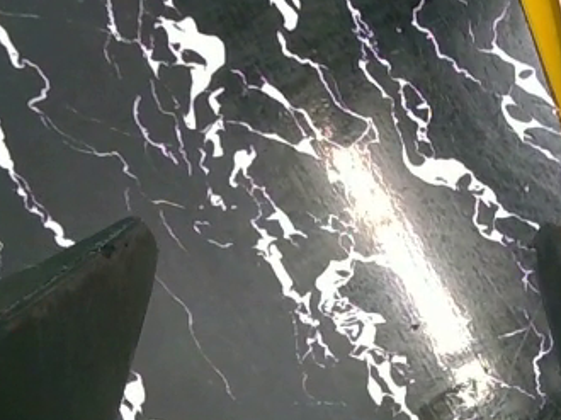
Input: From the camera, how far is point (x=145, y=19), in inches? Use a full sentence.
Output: The z-distance from the camera to point (x=145, y=19) is 13.5 in.
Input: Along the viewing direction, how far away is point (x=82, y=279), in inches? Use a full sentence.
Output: The depth of point (x=82, y=279) is 4.6 in.
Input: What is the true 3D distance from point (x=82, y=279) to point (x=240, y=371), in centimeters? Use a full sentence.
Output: Point (x=240, y=371) lies at a distance from point (x=82, y=279) of about 27.9 cm.
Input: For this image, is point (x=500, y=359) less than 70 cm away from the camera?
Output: Yes.
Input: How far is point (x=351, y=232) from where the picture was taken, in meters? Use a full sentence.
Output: In camera coordinates, point (x=351, y=232) has a depth of 0.349 m.
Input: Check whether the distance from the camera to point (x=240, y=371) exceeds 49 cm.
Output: No.
